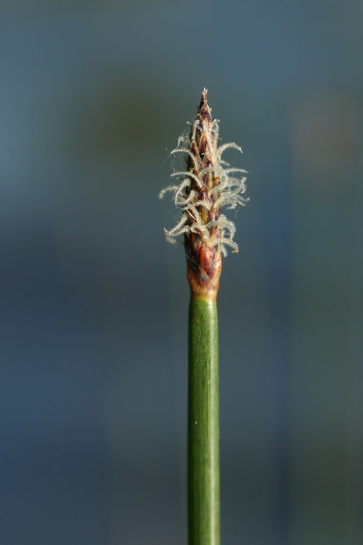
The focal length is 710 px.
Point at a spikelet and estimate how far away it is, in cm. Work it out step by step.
Location: (204, 201)
Endpoints: (204, 89), (204, 296)
Span in the image = 296 - 89 = 207 px
Physical span: about 1.9 cm
Depth = focal length * physical span / span in the image = 710 * 1.9 / 207 = 6.5 cm
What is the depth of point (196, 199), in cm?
6.5
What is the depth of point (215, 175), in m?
0.065
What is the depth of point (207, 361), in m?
0.062
